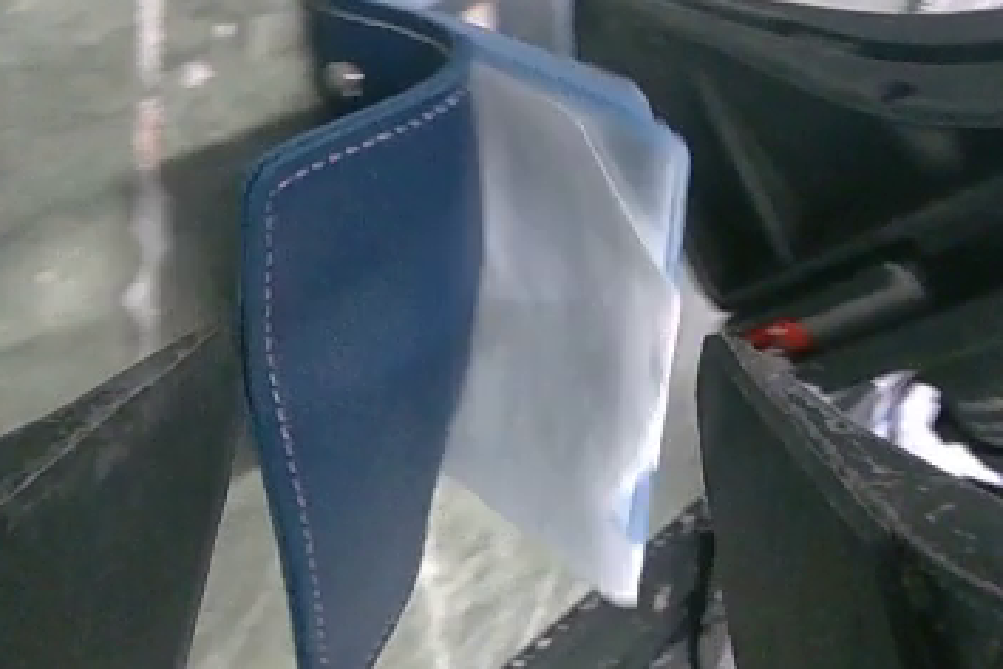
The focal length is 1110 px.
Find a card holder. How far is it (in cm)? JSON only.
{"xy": [460, 250], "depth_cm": 19.3}
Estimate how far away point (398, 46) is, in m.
0.195
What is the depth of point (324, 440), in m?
0.172
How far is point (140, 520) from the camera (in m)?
0.089
